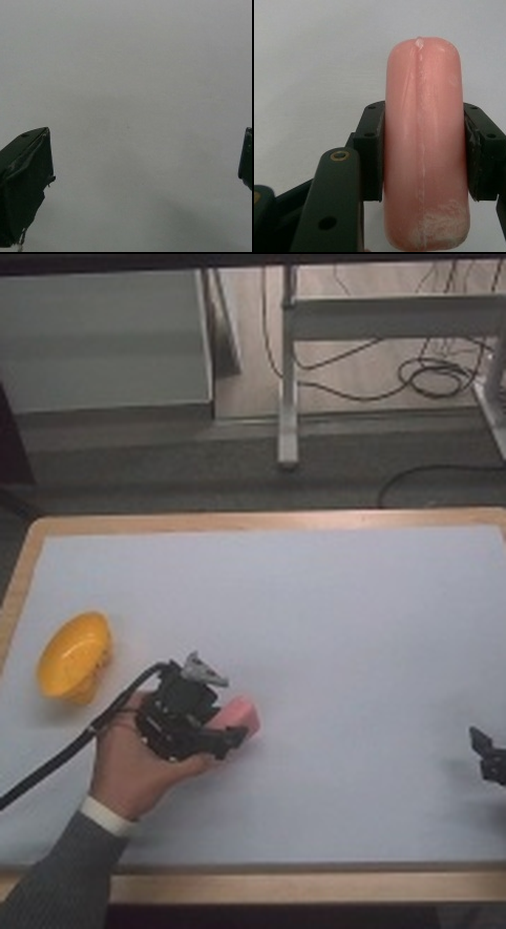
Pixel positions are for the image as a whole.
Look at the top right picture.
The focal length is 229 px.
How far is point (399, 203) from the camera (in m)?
0.081
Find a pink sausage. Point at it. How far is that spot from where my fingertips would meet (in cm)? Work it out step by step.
Where the fingertips would meet: pixel (416, 116), depth ≈ 10.8 cm
Pink sausage: pixel (425, 142), depth ≈ 8.3 cm
Ahead = object depth − fingertip depth = 8.3 − 10.8 = -2.5 cm
Right of the fingertips ≈ 0.2 cm
Down from the fingertips ≈ 1.1 cm
Straight-line distance = √(ahead² + right² + down²) = √((-2.5)² + 0.2² + 1.1²) = 2.7 cm
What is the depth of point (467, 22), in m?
0.194
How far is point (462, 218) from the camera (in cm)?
8.0
